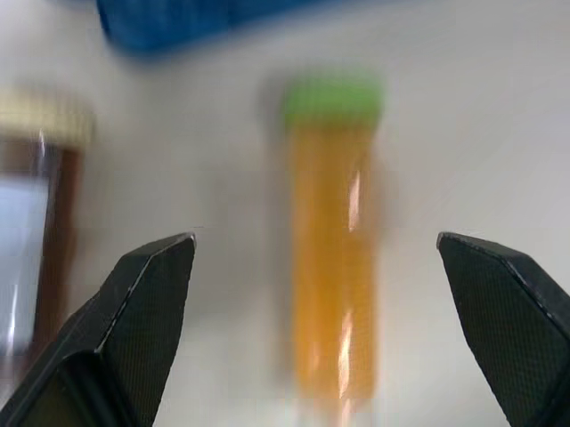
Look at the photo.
Operator: Need the closer of pixel (66,326) and pixel (168,49) to the camera. Use a full sentence.
Robot: Of the two, pixel (66,326) and pixel (168,49), the one nearest the camera is pixel (66,326).
Operator: Depth of pixel (359,162) from the viewer? Report lengths in millimetres. Tell me briefly.
Robot: The photo places pixel (359,162) at a depth of 132 mm.
Operator: How far away does the dark brown tube at (36,222) sit from the point where this was shot? Report lengths in millimetres. Use a full sentence.
Robot: The depth of the dark brown tube at (36,222) is 122 mm.
Operator: From where this photo was taken, how far away is pixel (318,269)? Report lengths in millimetres. Use a full sentence.
Robot: Relative to the camera, pixel (318,269) sits at a depth of 131 mm.
Operator: Is pixel (371,170) more than 260 mm from where the picture was taken? Answer yes or no.
Robot: No
Operator: Is pixel (308,122) less than 200 mm away from where the picture was taken? Answer yes or no.
Robot: Yes
Operator: What's the depth to pixel (168,39)? Report lengths in millimetres. Tell me briefly.
Robot: The camera is separated from pixel (168,39) by 148 mm.
